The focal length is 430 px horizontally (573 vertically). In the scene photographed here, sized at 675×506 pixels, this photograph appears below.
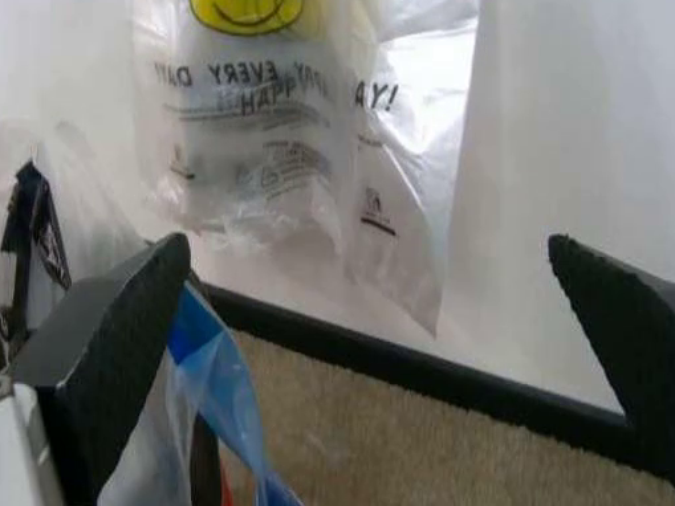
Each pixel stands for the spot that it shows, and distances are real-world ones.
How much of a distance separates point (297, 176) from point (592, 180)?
0.889ft

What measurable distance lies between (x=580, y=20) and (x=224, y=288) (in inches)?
19.13

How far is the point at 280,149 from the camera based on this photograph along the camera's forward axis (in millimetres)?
435

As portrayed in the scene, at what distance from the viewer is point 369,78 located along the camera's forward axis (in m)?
0.299

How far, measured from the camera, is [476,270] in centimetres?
45.8

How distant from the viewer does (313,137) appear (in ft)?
1.376

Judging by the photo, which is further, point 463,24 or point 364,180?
point 364,180

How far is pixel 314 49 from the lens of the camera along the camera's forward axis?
0.369 m

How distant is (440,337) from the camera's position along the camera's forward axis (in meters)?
0.515

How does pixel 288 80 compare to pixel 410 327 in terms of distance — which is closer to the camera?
pixel 288 80

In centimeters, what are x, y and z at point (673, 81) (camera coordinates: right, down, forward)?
(25.1, -9.7, 32.8)

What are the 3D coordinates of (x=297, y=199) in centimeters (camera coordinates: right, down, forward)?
(-4.4, -4.3, 45.6)

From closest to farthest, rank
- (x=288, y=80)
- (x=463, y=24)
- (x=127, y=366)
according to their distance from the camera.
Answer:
(x=127, y=366)
(x=463, y=24)
(x=288, y=80)

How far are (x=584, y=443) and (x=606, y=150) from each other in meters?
0.264

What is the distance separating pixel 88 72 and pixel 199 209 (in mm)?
248

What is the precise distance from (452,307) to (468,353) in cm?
5.2

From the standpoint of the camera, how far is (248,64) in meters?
0.396

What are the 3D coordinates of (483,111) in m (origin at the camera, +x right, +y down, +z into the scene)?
(0.129, -0.095, 0.386)

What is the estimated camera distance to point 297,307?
22.90 inches

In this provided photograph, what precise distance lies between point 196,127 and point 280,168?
88 mm

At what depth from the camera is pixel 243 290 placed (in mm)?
609

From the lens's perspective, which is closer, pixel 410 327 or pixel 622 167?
pixel 622 167

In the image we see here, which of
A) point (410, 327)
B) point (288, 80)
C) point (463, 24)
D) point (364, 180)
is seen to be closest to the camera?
point (463, 24)
